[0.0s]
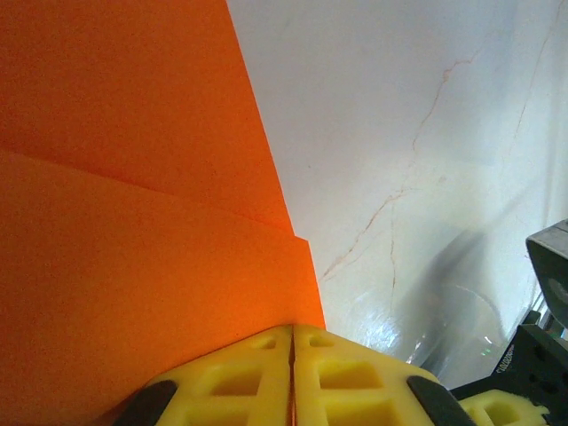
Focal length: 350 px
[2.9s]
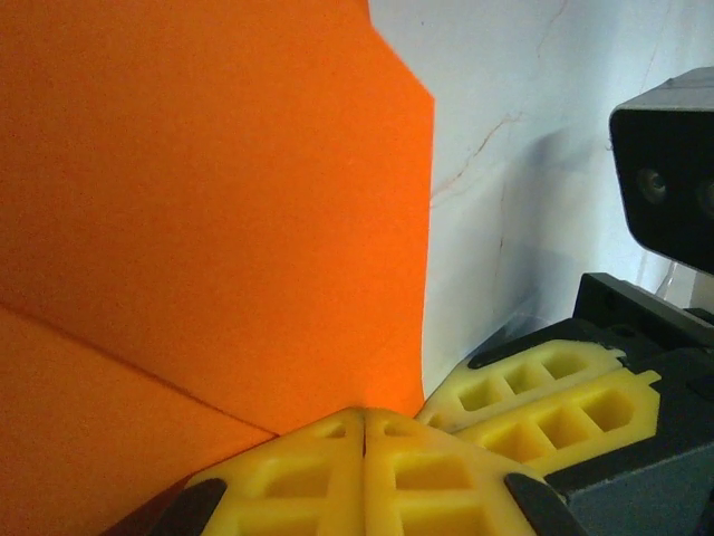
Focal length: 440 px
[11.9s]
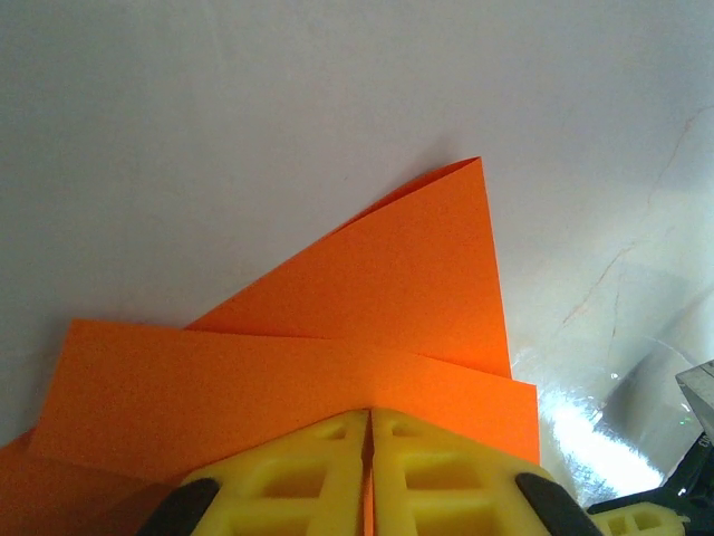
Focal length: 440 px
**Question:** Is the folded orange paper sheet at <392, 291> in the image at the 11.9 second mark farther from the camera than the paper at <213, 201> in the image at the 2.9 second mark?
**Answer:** yep

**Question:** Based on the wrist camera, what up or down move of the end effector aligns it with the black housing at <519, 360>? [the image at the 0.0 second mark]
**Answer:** down by 6.4 centimetres

